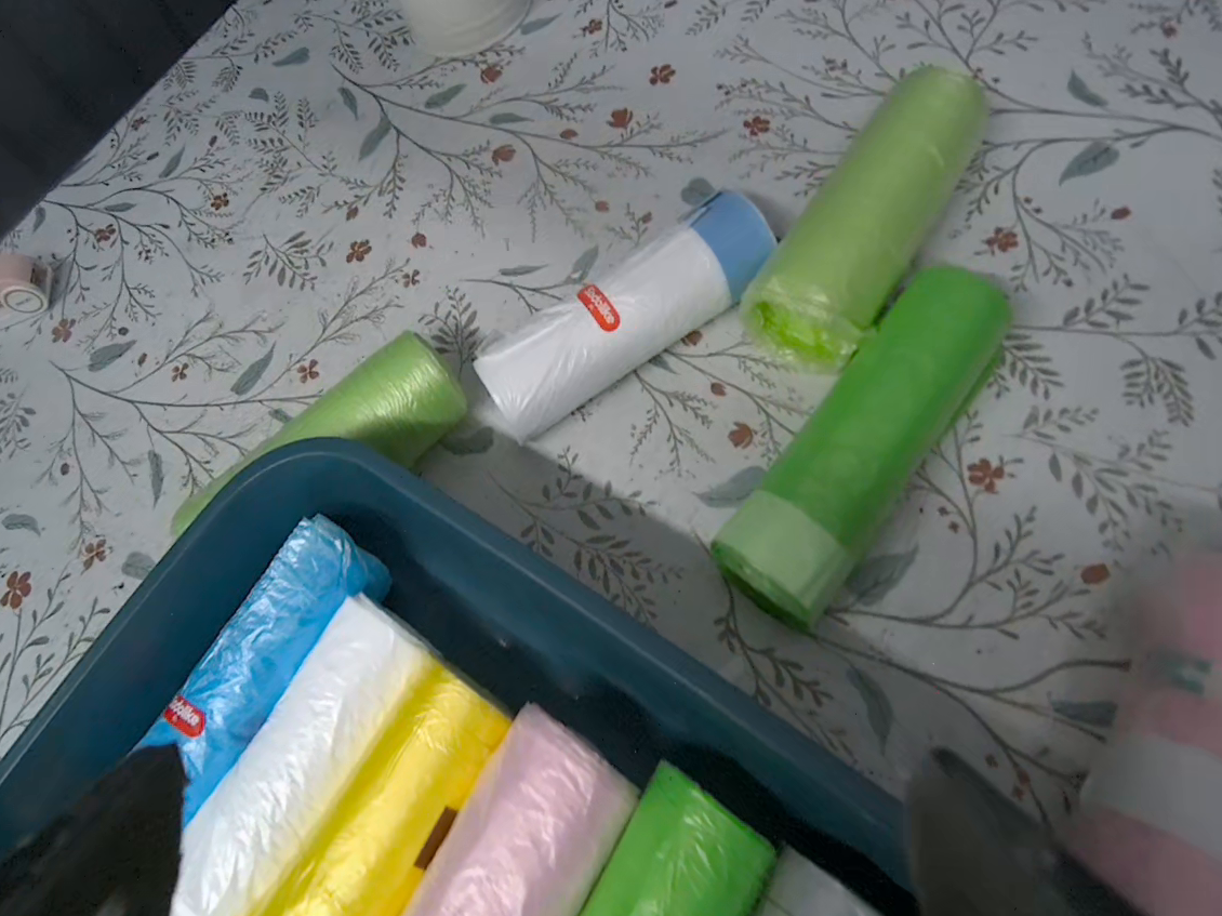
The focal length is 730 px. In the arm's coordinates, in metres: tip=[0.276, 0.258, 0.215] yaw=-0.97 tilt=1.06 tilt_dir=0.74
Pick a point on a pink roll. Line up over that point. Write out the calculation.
Pink roll: pixel (1213, 797)
Where the gripper would land: (670, 852)
Offset right in the image ≈ 0.148 m
Offset up in the image ≈ 0.013 m
Image right, in the arm's axes = (cos(yaw), sin(yaw)) = (cos(-0.97), sin(-0.97)) = (0.565, -0.825)
Image up, in the arm's axes = (-sin(yaw), cos(yaw)) = (0.825, 0.565)
Move = offset right × image right + offset up × image up = 0.148 × (0.565, -0.825) + 0.013 × (0.825, 0.565) = (0.094, -0.115) m
Target = tip + move = (0.276, 0.258) + (0.094, -0.115) = (0.370, 0.143) m
Length of the move = √(0.094² + (-0.115)²) = 0.149 m
Lined up before the move (within 0.02 m)? 0.149 ≥ 0.02, so no
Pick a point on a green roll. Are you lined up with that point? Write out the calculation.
Green roll: pixel (795, 540)
Where the gripper would land: (670, 852)
Offset right in the image ≈ 0.051 m
Offset up in the image ≈ 0.090 m
Image right, in the arm's axes = (cos(yaw), sin(yaw)) = (cos(-0.97), sin(-0.97)) = (0.565, -0.825)
Image up, in the arm's axes = (-sin(yaw), cos(yaw)) = (0.825, 0.565)
Move = offset right × image right + offset up × image up = 0.051 × (0.565, -0.825) + 0.090 × (0.825, 0.565) = (0.103, 0.009) m
Target = tip + move = (0.276, 0.258) + (0.103, 0.009) = (0.379, 0.267) m
Length of the move = √(0.103² + 0.009²) = 0.103 m
Lined up (within 0.02 m)? 0.103 ≥ 0.02, so no
